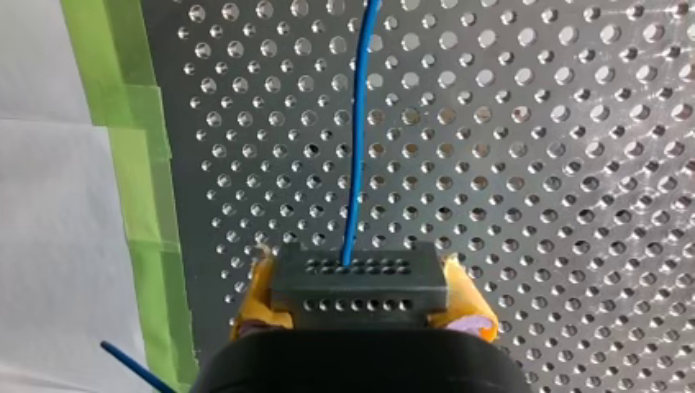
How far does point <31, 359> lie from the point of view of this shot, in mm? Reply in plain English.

The camera is separated from point <31, 359> by 432 mm.

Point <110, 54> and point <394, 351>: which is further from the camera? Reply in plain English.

Measured from the camera, the farther of point <110, 54> and point <394, 351> is point <110, 54>.

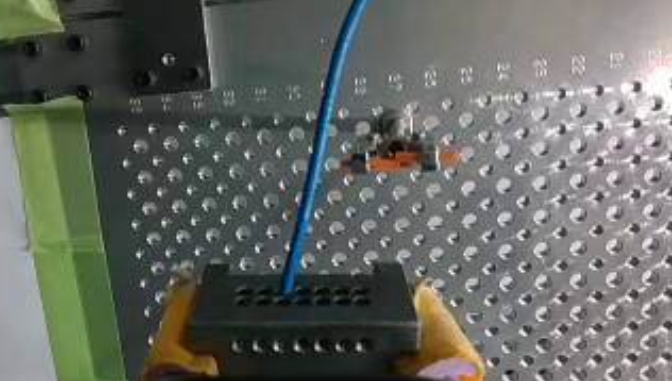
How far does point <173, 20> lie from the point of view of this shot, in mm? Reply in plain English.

The camera is separated from point <173, 20> by 379 mm.

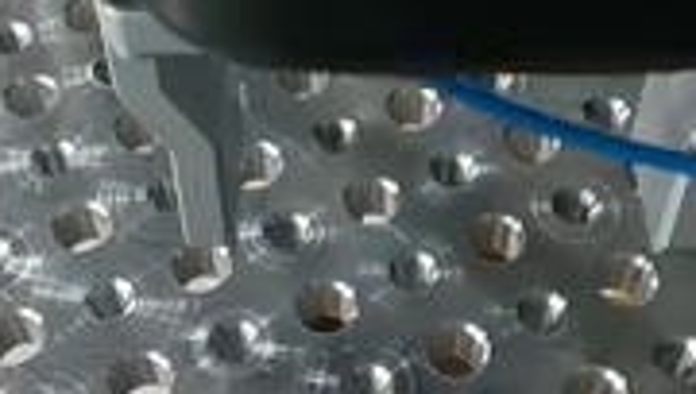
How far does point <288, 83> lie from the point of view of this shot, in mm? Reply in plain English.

The camera is separated from point <288, 83> by 197 mm.

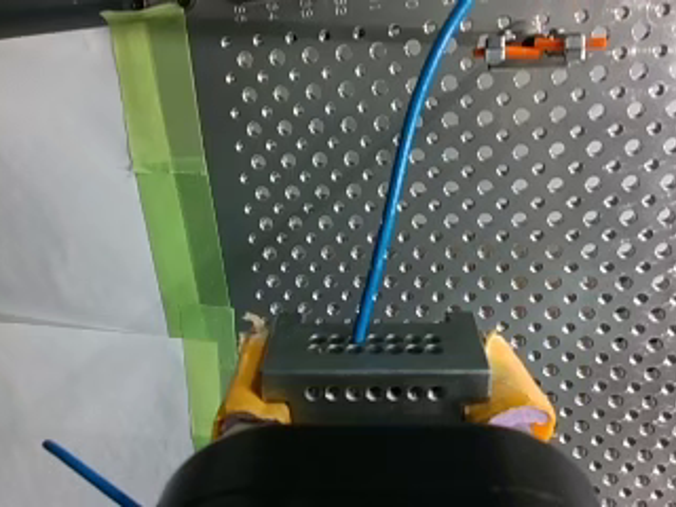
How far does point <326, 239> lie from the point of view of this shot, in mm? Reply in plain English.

The camera is separated from point <326, 239> by 408 mm.

